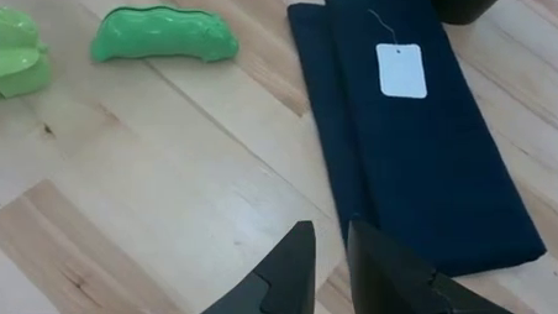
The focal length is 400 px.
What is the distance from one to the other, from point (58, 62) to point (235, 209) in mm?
150

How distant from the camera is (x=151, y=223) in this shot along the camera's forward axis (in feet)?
0.734

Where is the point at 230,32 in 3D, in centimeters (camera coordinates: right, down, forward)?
(-3.3, -8.5, 28.0)

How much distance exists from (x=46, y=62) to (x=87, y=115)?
0.037 meters

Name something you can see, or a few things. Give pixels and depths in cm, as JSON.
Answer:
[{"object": "dark blue cloth", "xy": [416, 127], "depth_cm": 28.1}]

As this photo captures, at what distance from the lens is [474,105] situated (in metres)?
0.299

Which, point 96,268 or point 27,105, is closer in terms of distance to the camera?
point 96,268

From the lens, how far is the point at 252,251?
226 millimetres

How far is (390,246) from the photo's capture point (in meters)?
0.086

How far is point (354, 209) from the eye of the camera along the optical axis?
0.247 metres

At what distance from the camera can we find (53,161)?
0.231 meters

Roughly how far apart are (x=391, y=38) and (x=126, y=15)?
19.5cm

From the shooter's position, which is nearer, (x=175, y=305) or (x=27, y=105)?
(x=175, y=305)

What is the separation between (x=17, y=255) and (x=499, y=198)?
0.283 meters

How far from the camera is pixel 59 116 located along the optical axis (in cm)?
24.5

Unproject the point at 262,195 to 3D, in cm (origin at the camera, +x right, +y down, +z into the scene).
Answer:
(-1.0, 2.4, 24.4)

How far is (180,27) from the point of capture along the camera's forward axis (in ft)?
0.866

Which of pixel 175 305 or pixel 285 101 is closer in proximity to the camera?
pixel 175 305
